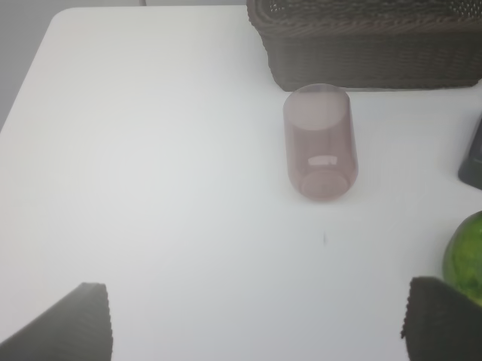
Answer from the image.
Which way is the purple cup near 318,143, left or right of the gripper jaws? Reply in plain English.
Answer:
The purple cup near 318,143 is positioned to the gripper's right.
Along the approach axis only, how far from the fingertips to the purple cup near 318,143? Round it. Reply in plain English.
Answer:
The remaining forward travel before the fingers are even with the purple cup near 318,143 is 11 in.
